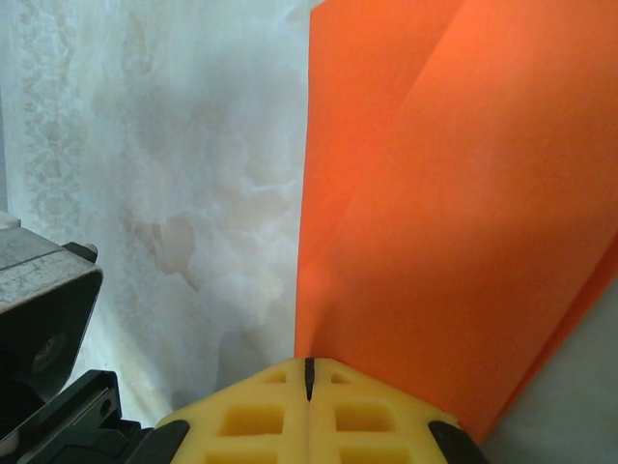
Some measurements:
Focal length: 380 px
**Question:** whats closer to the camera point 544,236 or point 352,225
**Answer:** Point 544,236.

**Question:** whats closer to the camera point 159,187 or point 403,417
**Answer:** Point 403,417.

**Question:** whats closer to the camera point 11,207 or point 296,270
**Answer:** Point 296,270.

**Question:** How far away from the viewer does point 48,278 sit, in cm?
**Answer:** The depth is 8.0 centimeters.

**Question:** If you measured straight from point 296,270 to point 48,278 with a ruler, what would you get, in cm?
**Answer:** About 5.5 centimeters.

